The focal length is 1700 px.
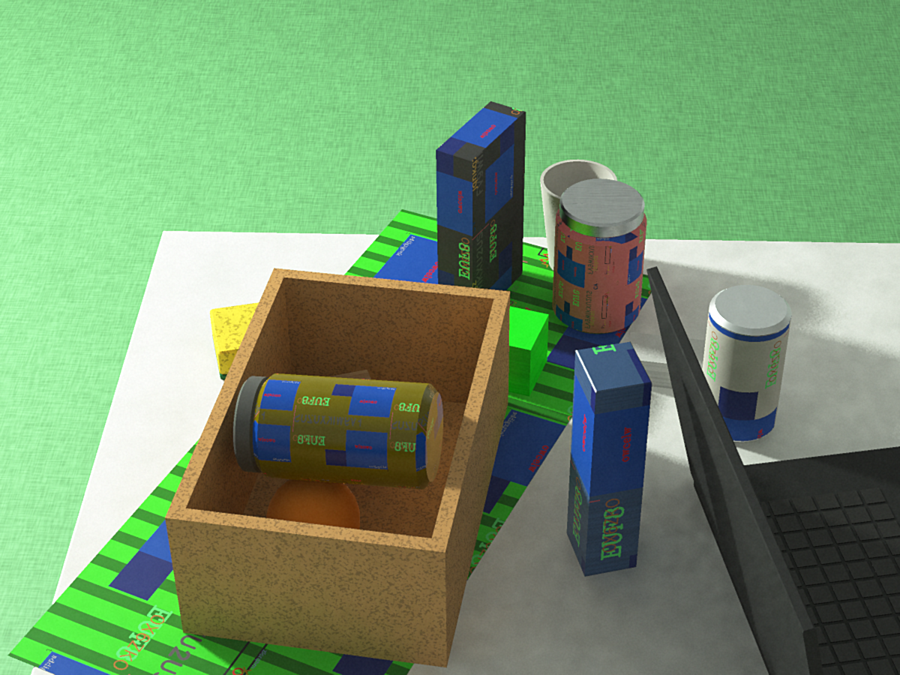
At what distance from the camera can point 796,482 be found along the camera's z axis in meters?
1.37

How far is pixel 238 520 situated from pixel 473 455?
0.19m

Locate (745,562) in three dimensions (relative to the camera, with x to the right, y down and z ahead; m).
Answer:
(0.203, 0.155, 1.169)

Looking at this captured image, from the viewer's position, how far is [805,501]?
1.36 m

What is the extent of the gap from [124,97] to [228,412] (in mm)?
1953

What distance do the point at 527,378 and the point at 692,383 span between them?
0.32m

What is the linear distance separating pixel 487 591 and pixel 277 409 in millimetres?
217

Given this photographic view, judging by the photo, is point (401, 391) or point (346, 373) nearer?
point (401, 391)

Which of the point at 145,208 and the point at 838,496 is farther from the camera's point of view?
the point at 145,208

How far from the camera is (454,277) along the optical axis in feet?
5.02

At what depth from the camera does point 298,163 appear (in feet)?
9.68

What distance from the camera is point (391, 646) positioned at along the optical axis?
48.75 inches

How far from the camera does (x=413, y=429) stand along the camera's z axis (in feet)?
4.01

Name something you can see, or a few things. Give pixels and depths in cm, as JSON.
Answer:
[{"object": "jar", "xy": [339, 430], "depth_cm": 123.3}]

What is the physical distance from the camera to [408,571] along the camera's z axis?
1.19 m

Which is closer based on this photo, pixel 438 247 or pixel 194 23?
pixel 438 247

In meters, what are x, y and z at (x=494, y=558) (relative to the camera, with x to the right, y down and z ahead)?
(0.035, 0.172, 1.328)

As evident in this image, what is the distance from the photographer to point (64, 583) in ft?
4.30
